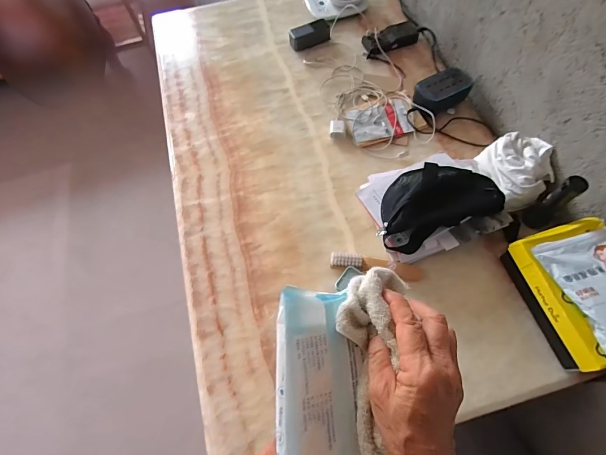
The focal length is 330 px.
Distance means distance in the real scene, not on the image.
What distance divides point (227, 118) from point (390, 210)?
55.6 cm

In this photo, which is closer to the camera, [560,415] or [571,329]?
[571,329]

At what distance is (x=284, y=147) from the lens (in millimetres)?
934

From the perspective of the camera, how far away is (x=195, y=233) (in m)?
0.83

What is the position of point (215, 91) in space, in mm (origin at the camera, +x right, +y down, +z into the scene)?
(-271, -422, 1040)

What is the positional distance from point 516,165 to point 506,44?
0.30 meters

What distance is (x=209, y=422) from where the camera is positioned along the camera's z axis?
64.9cm

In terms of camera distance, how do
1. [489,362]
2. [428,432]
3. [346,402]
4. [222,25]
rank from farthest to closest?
[222,25] → [489,362] → [346,402] → [428,432]

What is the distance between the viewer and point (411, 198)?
731 mm

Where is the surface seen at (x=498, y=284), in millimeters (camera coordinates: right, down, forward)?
(428, 124, 731)

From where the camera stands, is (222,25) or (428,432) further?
(222,25)

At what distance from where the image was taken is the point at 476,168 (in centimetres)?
83.6

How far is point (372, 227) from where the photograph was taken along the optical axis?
0.80 meters

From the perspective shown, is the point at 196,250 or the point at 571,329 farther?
the point at 196,250

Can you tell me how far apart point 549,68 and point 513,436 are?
1120 millimetres

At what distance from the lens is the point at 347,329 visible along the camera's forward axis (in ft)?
0.94

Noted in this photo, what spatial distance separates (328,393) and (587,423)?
30.99 inches

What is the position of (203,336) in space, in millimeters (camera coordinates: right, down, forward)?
(-214, 234, 719)

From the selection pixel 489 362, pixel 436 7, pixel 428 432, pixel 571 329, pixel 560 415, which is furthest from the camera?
pixel 436 7

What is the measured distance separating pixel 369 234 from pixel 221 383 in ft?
1.49

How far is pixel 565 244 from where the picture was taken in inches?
25.72

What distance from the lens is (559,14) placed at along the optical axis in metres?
0.67

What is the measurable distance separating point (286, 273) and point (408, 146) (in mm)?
478
